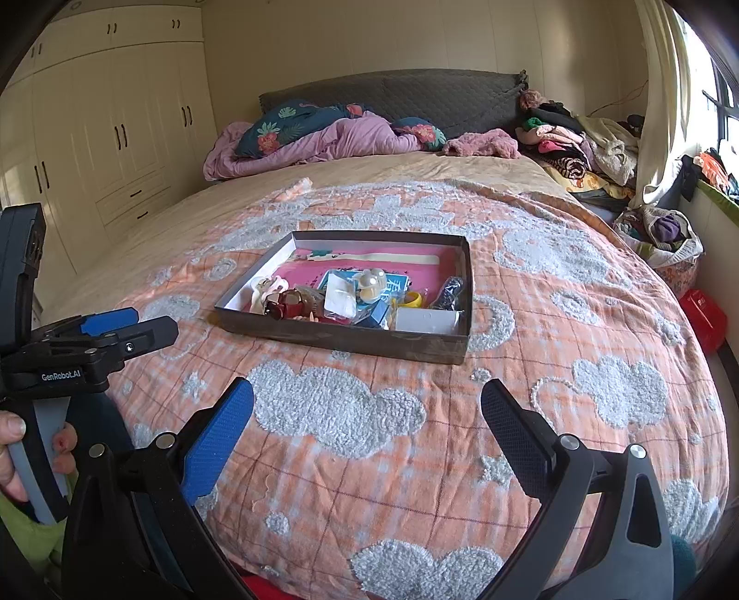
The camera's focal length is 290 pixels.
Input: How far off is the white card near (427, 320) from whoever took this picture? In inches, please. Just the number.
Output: 11.0
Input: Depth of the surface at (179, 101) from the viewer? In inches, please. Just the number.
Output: 67.3
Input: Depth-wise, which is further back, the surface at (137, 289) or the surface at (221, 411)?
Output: surface at (137, 289)
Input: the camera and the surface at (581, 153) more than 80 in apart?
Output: Nope.
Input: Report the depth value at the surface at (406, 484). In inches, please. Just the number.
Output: 7.3
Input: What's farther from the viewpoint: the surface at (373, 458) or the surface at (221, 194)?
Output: surface at (221, 194)
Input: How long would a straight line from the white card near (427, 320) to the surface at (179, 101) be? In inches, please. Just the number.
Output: 118.5
